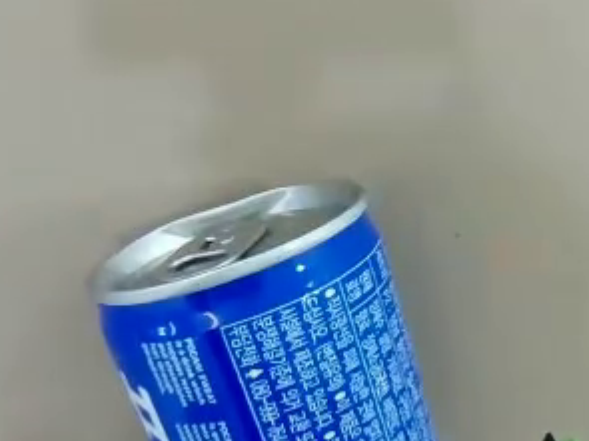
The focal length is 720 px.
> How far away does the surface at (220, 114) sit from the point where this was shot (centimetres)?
15.9cm
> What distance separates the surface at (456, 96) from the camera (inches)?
6.5in
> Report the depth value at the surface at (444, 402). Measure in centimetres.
17.9cm
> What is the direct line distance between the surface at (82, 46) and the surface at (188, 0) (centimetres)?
2.5cm
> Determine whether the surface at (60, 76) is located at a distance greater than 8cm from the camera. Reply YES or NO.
YES
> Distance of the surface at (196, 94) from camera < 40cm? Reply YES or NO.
YES
